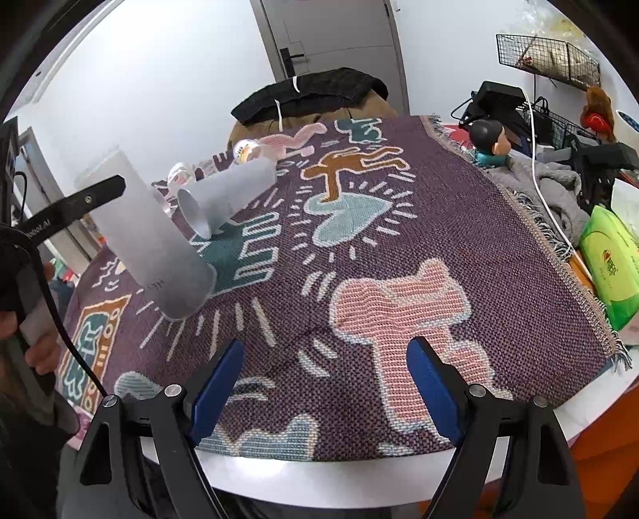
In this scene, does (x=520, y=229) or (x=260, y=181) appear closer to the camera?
(x=520, y=229)

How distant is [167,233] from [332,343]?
0.18 metres

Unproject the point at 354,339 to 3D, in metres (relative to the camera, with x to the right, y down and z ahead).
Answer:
(0.023, 0.050, 0.183)

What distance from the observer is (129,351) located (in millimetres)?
219

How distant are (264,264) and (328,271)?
2.96 inches

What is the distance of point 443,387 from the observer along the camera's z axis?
7.2cm

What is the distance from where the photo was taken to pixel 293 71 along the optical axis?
122.4cm

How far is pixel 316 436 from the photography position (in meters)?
0.14

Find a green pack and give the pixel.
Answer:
(611, 263)

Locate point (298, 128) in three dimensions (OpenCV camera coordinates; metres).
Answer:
(-0.058, -0.338, 0.496)

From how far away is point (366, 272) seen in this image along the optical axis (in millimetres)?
219

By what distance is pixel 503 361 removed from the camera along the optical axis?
13.6cm

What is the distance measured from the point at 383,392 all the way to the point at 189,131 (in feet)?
6.71

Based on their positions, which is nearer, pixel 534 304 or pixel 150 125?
pixel 534 304

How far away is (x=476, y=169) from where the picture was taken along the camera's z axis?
278 millimetres

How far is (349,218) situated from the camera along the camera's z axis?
0.920ft

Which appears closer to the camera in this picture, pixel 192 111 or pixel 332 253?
pixel 332 253

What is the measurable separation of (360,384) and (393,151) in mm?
388
